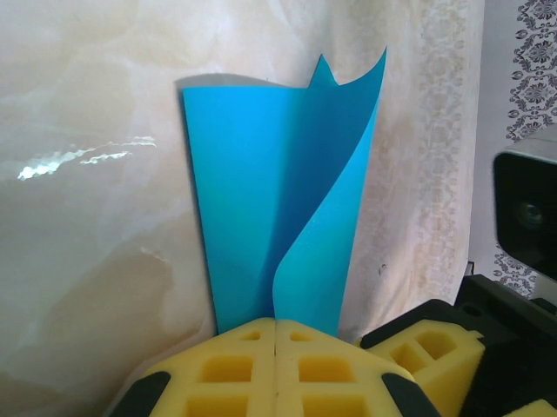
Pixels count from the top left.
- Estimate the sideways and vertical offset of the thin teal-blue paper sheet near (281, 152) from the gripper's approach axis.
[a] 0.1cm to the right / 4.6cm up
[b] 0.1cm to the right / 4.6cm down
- [a]
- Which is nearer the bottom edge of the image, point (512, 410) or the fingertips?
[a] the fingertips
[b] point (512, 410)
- [b]
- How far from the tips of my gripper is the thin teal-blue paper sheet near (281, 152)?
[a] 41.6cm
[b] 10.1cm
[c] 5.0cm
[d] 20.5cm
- [c]
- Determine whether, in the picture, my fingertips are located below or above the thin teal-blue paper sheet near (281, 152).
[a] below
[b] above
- [a]
